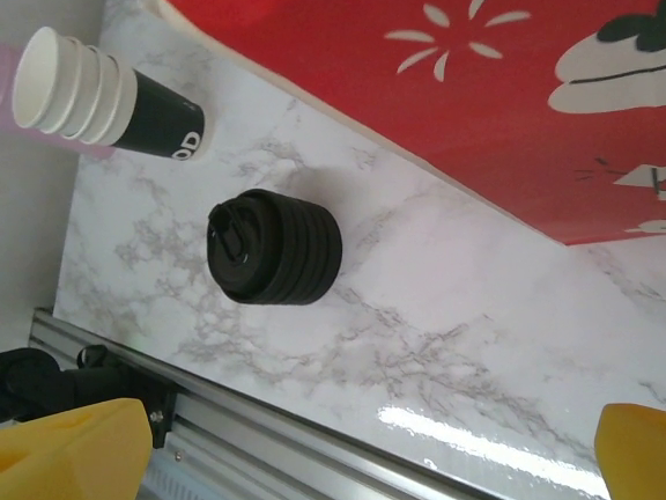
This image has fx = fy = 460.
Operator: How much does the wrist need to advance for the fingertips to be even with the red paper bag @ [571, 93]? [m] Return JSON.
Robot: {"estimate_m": 0.025}
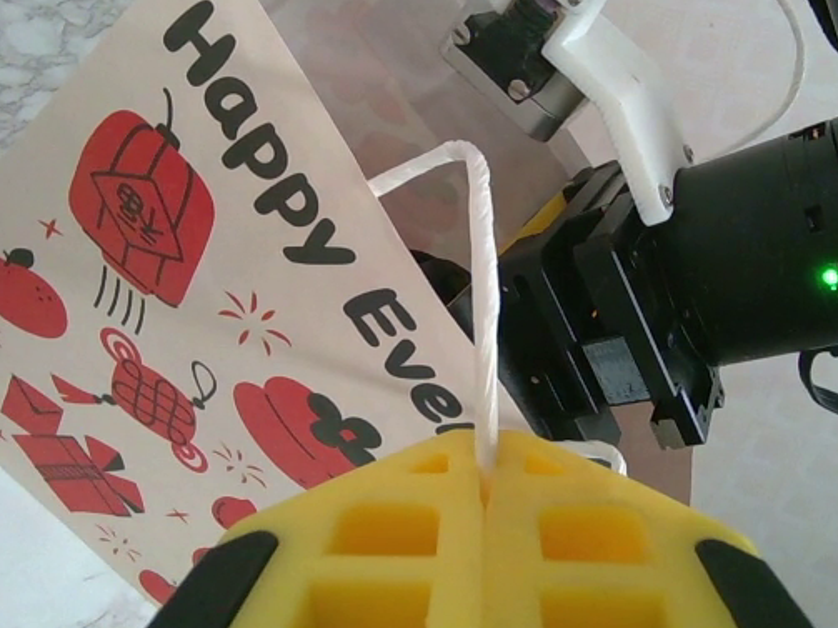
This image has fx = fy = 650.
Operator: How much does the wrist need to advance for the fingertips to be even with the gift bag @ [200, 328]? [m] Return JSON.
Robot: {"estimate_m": 0.092}
